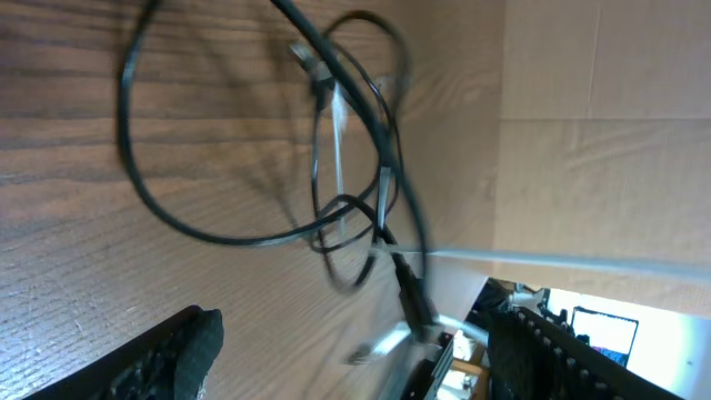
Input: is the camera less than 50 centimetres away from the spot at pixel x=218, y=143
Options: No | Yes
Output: Yes
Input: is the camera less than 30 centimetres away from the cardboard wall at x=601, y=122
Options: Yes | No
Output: No
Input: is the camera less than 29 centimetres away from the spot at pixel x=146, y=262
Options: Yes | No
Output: Yes
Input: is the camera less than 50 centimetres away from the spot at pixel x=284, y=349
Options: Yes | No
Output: Yes
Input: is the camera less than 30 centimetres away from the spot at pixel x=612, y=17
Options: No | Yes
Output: No
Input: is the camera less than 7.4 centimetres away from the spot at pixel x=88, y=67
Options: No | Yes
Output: No
